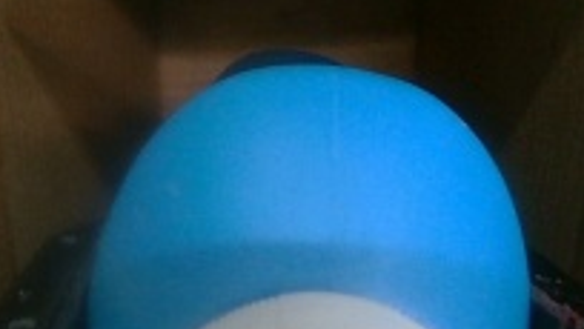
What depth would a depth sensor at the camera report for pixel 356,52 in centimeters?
25.9 cm.
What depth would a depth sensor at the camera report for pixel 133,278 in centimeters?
7.4 cm.
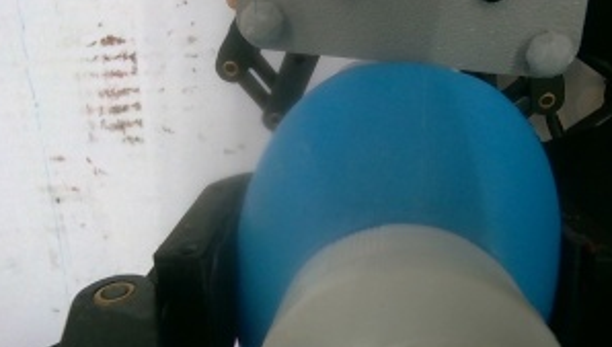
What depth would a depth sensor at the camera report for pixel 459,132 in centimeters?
7.5 cm.
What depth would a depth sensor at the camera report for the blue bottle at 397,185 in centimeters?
7.2 cm.
